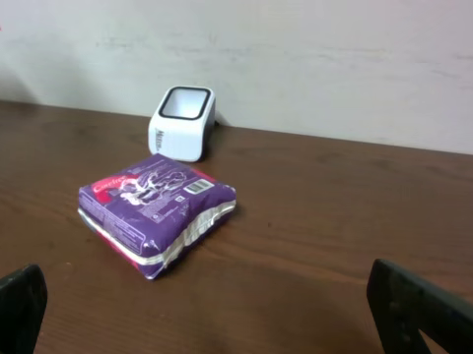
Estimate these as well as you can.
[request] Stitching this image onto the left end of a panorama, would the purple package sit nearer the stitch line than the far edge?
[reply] no
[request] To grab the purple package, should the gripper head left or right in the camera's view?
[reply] left
